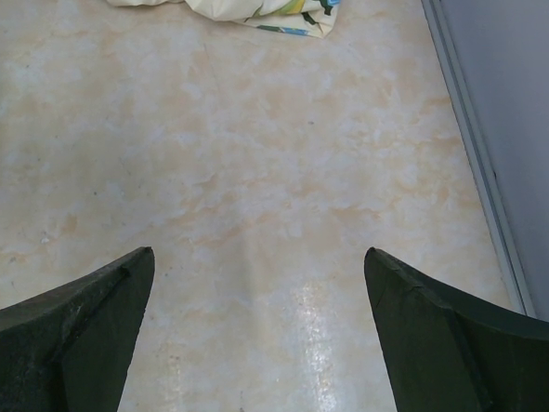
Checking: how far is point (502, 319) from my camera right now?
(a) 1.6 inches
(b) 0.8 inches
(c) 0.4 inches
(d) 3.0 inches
d
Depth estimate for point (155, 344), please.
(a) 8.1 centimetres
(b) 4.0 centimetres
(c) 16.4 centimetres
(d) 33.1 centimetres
d
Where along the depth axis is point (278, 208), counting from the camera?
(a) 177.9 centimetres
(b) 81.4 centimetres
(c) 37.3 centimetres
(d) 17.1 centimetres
c
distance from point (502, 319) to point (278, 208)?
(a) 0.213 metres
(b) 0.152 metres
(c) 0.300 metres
c
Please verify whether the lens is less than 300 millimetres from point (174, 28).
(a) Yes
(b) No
b
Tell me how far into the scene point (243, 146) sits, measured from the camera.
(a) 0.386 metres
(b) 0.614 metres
a
